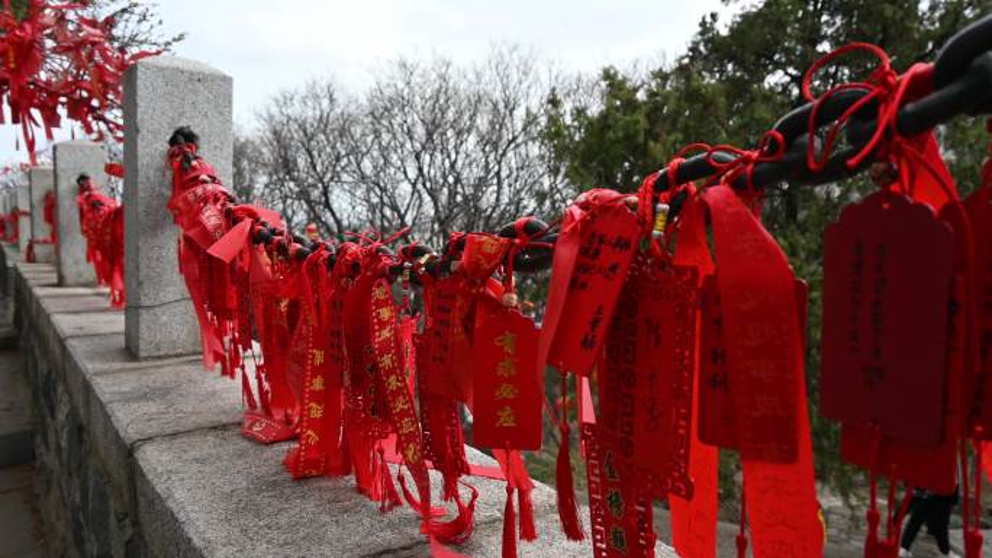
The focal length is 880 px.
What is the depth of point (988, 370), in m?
0.653
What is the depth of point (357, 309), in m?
1.050
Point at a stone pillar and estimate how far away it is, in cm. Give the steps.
Location: (153, 187)
Edge pixels: (150, 355), (179, 60)
Size in pixels = √((179 - 150)² + (355 - 60)²) = 296 px
Actual size ≈ 57.0 cm
Depth = focal length · actual size / size in pixels = 880 · 57.0 / 296 = 169.5 cm
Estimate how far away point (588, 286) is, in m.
0.780
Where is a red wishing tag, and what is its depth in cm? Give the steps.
Location: (757, 329)
Edge pixels: (728, 187), (778, 460)
Size in pixels = √((778 - 728)² + (460 - 187)²) = 278 px
Actual size ≈ 22.0 cm
Depth = focal length · actual size / size in pixels = 880 · 22.0 / 278 = 69.6 cm
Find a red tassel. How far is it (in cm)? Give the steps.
Location: (567, 490)
Edge pixels: (563, 423), (572, 539)
Size in pixels = √((572 - 563)² + (539 - 423)²) = 116 px
Actual size ≈ 11.3 cm
Depth = focal length · actual size / size in pixels = 880 · 11.3 / 116 = 85.7 cm
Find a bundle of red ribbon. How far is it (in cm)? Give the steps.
Location: (103, 236)
Edge pixels: (89, 177), (119, 307)
Size in pixels = √((119 - 89)² + (307 - 177)²) = 133 px
Actual size ≈ 38.3 cm
Depth = focal length · actual size / size in pixels = 880 · 38.3 / 133 = 253.4 cm
